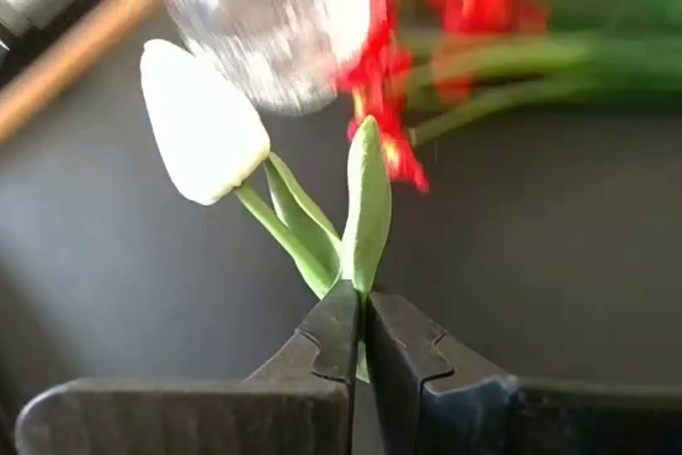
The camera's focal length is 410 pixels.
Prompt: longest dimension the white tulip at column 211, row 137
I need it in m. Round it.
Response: About 0.04 m, I think.

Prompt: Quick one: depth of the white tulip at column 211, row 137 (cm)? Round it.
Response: 11 cm.

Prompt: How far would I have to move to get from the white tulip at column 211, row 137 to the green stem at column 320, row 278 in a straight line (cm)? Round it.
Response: About 5 cm, straight-line.

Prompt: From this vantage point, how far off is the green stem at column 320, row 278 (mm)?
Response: About 117 mm.

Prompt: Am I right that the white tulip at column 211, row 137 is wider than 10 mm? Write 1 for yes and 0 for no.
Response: 1

